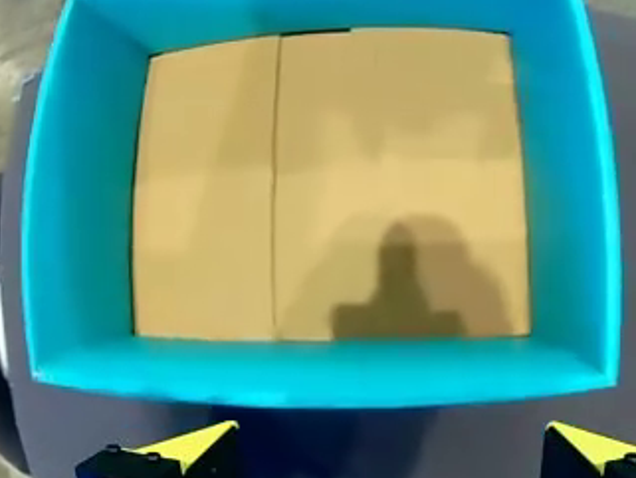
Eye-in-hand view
- need distance the spot at column 504, row 361 to the spot at column 331, row 48
[centimetres]
- 29.6cm
- How far off is the spot at column 504, row 361 from whoever took this picture? [centimetres]
- 23.1cm
- Find the depth of the spot at column 567, row 246. [centimetres]
- 23.4cm
- Give me the depth of the spot at column 104, row 387. [centimetres]
- 22.6cm
- Based on this photo, what's the distance between the spot at column 371, row 153 and the spot at column 104, row 387? [centimetres]
- 26.6cm
- How far is the spot at column 335, row 125 from me, looking through this camera? [centimetres]
- 34.8cm
- the depth at the spot at column 205, row 157? [centimetres]
- 36.7cm
